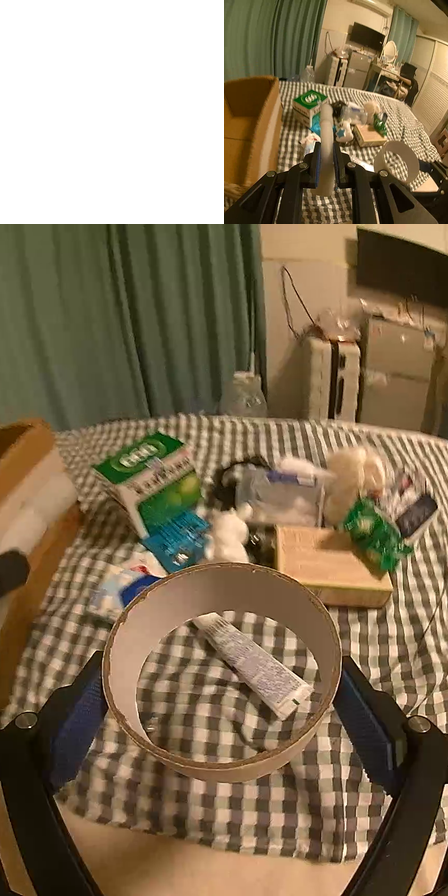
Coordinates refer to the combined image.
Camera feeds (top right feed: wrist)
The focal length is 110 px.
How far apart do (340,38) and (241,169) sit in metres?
2.18

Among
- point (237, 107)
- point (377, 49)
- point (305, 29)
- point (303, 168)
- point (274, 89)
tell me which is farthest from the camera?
point (377, 49)

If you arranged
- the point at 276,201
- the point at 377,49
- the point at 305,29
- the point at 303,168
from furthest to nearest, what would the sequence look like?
the point at 377,49, the point at 305,29, the point at 303,168, the point at 276,201

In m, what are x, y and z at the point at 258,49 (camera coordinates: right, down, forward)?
(-1.167, -1.010, 1.122)

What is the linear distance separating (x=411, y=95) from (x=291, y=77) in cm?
204.2

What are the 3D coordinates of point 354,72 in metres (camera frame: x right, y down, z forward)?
(0.334, -0.682, 1.744)

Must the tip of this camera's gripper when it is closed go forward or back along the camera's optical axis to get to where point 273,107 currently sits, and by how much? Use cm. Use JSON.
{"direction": "forward", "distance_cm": 6.7}

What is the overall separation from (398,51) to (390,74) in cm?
78.8

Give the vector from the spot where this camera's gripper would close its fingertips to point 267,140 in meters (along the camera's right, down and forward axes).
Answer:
(-0.099, 0.004, 0.015)

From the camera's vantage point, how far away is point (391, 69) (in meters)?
1.83

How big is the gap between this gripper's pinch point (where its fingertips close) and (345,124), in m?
0.18

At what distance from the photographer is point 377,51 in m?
1.89

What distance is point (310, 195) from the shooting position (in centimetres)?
17.3

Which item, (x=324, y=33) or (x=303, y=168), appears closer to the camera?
(x=303, y=168)

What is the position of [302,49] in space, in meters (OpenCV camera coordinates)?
(-0.599, -1.189, 1.694)

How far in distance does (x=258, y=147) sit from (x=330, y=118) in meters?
0.11

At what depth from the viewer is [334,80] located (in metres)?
1.75

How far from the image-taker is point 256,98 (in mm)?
252

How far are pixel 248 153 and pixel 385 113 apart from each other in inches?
21.50

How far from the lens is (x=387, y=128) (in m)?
0.43

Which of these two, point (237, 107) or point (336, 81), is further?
point (336, 81)

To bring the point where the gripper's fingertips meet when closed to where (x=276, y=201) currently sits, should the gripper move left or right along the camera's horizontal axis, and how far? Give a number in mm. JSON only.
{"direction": "left", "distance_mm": 25}

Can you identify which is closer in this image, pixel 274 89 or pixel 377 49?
pixel 274 89

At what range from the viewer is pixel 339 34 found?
1.61 metres

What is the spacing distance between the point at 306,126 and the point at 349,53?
171.6cm

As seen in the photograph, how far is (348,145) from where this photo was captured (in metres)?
0.31

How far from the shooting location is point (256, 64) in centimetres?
118.5
